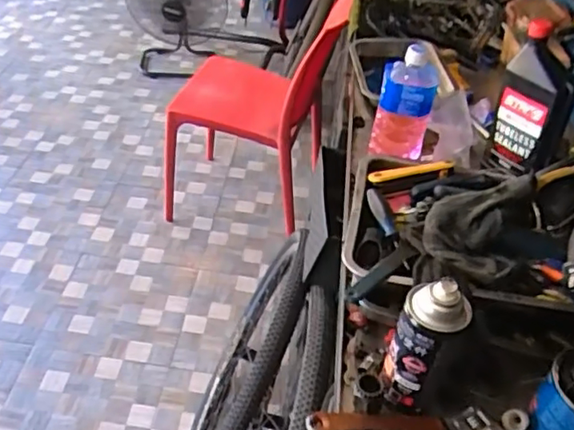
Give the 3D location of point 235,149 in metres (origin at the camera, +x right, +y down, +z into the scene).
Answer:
(-0.222, -0.277, 2.590)

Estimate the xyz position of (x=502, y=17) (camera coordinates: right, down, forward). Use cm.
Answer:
(45.1, -41.5, 132.5)

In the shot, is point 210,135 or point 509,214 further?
point 210,135

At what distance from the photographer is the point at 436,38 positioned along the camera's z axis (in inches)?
57.88

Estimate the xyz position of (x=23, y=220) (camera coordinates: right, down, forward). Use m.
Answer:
(-0.944, 0.021, 2.123)

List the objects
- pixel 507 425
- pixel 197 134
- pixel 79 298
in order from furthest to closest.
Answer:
1. pixel 197 134
2. pixel 79 298
3. pixel 507 425

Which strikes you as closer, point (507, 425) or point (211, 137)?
point (507, 425)

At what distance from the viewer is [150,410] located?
1.61m

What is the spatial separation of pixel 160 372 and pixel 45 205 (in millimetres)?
858

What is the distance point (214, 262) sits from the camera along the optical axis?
2043 millimetres

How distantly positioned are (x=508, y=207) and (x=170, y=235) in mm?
1535

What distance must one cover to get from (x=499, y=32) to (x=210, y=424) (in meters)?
1.16

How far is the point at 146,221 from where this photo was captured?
86.73 inches

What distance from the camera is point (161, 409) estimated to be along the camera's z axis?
63.40 inches

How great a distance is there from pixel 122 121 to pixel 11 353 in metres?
1.25

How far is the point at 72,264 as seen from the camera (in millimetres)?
1999

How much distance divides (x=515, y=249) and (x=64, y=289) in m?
1.53

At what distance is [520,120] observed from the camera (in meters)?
0.97

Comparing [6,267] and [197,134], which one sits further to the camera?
[197,134]

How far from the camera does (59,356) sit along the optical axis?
5.555 feet

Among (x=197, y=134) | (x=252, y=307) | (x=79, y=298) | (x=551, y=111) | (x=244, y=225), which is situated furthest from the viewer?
(x=197, y=134)

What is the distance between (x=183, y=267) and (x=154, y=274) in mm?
98

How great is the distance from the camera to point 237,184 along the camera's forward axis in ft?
7.99
